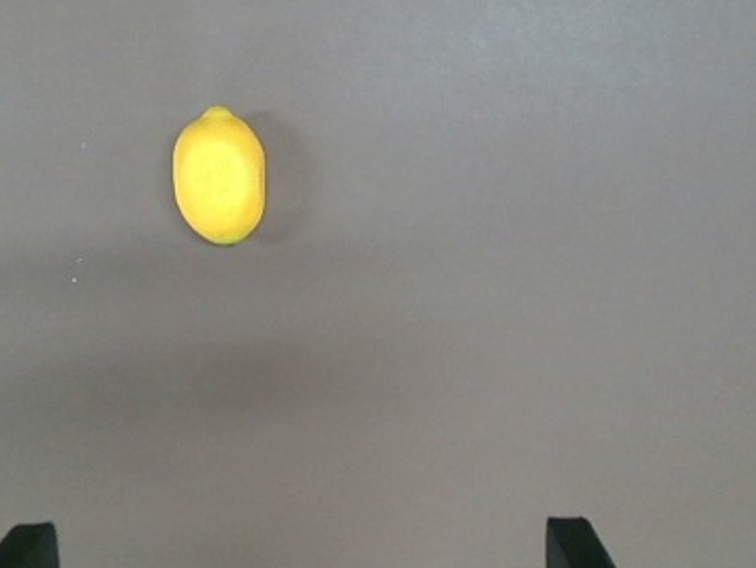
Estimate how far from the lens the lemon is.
0.528 m
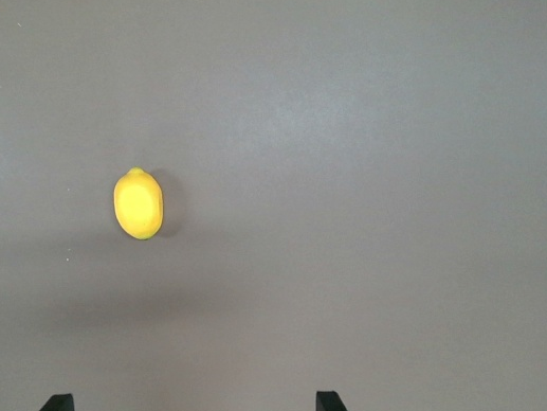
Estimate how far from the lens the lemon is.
0.500 m
